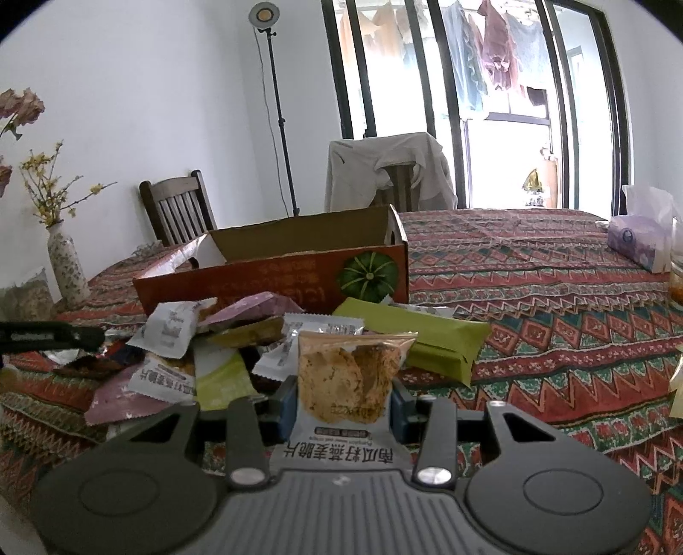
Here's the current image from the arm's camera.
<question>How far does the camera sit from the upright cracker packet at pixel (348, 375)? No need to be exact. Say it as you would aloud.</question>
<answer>one hundred twenty-seven millimetres</answer>
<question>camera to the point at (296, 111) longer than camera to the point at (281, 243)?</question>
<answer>yes</answer>
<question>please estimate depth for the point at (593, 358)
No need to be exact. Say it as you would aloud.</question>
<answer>two hundred four millimetres</answer>
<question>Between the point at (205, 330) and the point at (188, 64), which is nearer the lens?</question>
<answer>the point at (205, 330)</answer>
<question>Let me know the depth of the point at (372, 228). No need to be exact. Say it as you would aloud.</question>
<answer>five hundred nine millimetres</answer>
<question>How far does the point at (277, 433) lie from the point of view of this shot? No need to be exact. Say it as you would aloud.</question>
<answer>ninety-two millimetres</answer>
